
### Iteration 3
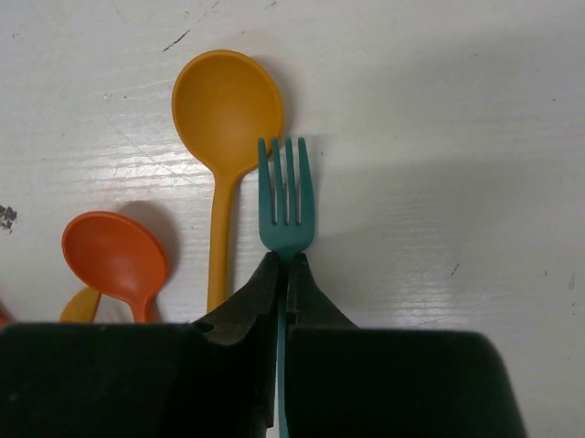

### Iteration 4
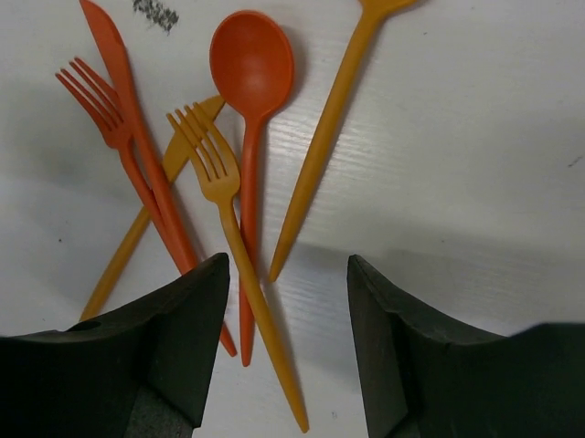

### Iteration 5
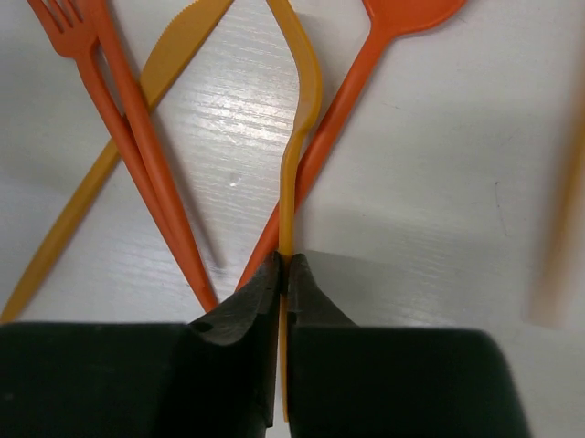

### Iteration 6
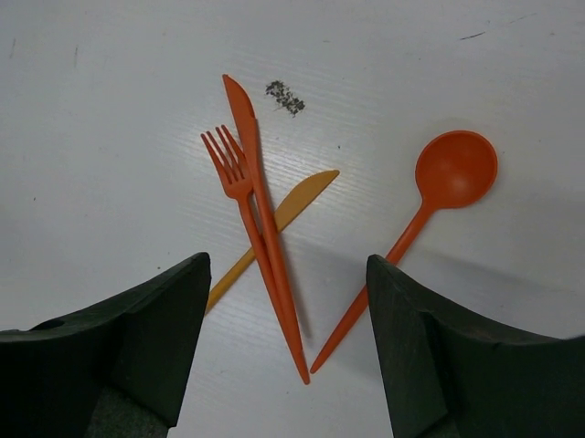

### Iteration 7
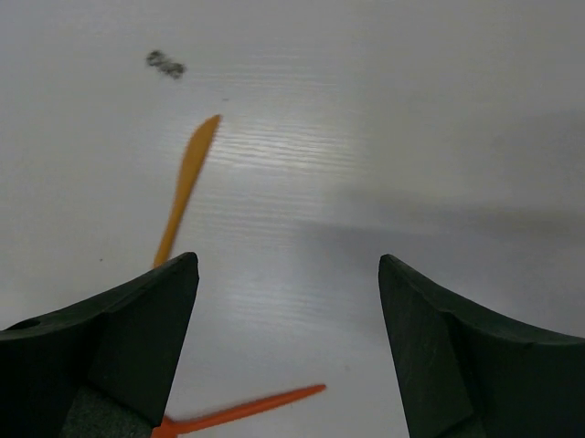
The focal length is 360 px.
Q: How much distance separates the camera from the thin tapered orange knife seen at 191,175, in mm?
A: 239 mm
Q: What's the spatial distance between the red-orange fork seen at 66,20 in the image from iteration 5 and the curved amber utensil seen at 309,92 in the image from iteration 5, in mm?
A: 104 mm
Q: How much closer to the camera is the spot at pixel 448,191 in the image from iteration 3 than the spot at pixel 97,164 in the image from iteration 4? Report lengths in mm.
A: 69 mm
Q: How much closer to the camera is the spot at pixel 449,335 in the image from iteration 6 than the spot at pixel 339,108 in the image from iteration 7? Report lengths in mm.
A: 138 mm
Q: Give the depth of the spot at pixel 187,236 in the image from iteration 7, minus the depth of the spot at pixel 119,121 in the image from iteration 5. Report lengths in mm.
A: 102 mm
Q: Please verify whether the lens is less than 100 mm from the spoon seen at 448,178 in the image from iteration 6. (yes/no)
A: no
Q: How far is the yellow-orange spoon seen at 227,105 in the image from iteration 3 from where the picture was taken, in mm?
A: 130 mm
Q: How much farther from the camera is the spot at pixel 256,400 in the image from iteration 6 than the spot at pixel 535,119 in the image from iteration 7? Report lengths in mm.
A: 67 mm
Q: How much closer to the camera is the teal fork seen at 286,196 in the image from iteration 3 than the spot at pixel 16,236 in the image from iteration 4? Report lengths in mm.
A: 96 mm
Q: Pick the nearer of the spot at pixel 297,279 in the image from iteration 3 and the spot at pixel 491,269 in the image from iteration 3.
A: the spot at pixel 297,279 in the image from iteration 3
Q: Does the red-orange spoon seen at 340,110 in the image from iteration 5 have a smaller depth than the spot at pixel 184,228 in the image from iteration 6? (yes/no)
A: yes
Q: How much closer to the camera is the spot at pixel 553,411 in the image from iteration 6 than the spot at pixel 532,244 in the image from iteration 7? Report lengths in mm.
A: 147 mm
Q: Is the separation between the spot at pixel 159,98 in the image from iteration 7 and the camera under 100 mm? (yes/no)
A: no
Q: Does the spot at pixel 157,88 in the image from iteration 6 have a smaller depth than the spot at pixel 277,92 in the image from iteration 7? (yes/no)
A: no
